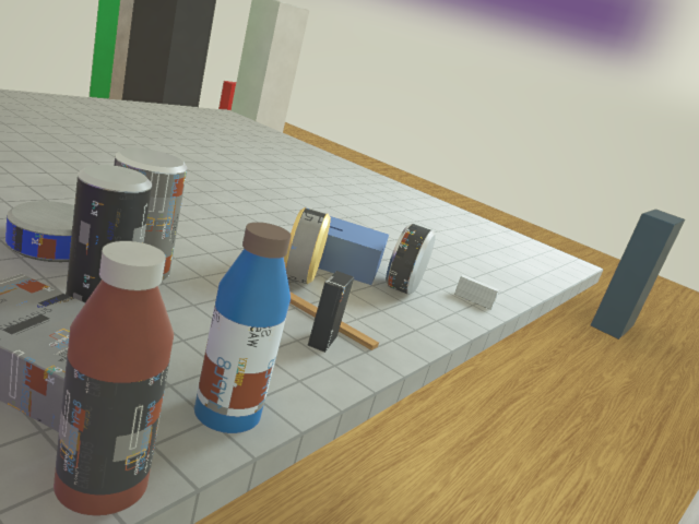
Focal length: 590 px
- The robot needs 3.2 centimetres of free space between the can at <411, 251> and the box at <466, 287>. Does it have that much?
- Yes
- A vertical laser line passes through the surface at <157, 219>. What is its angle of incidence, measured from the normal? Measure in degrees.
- Approximately 90°
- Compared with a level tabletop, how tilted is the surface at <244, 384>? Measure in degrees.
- Approximately 90°
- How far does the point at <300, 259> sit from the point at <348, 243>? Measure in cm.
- Approximately 9.9 centimetres
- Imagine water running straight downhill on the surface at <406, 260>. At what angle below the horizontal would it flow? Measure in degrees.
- Approximately 76°
